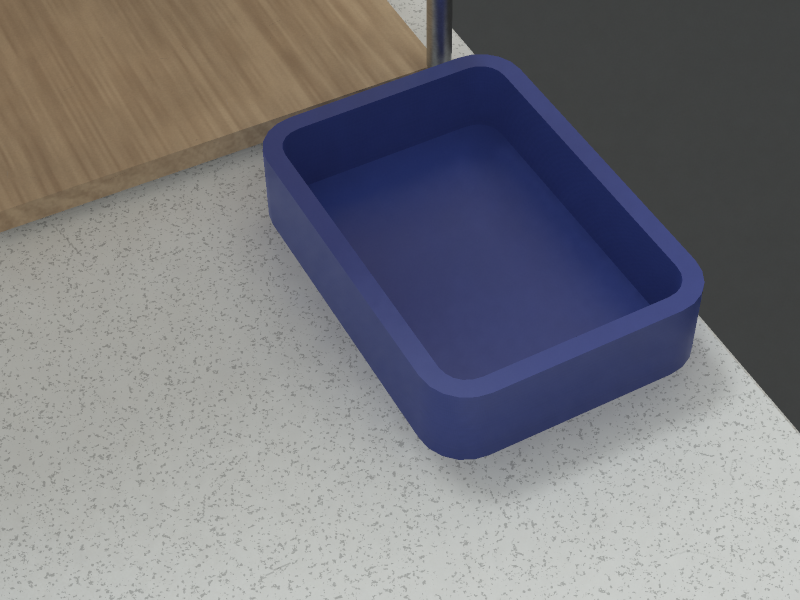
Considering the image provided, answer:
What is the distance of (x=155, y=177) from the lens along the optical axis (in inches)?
23.34

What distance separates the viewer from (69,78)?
61.8 centimetres

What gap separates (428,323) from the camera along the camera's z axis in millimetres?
544

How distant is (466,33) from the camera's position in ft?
5.55

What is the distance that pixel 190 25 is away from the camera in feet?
2.10

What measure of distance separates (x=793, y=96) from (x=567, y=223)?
3.646 feet

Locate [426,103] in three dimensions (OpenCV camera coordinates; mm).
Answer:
(10, -72, 592)

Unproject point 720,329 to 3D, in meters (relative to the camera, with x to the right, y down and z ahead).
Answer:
(0.282, 0.026, 1.411)

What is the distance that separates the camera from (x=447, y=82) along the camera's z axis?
1.936 feet

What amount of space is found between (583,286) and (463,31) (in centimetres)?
117.4

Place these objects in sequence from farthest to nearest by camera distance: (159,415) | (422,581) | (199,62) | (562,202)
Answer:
(199,62) > (562,202) > (159,415) > (422,581)

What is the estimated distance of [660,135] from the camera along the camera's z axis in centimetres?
158.2

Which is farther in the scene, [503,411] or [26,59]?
[26,59]

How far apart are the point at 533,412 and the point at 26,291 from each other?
18.5 cm

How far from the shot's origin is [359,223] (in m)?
0.58

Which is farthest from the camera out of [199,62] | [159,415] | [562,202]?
[199,62]

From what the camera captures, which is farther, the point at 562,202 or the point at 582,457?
the point at 562,202

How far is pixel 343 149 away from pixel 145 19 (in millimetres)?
113

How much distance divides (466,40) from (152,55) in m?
1.09

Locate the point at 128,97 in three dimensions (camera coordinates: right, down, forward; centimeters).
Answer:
(-10.3, -7.7, 61.0)

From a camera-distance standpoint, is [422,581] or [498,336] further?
[498,336]

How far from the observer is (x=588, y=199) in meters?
0.56

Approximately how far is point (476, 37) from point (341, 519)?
1.25 m
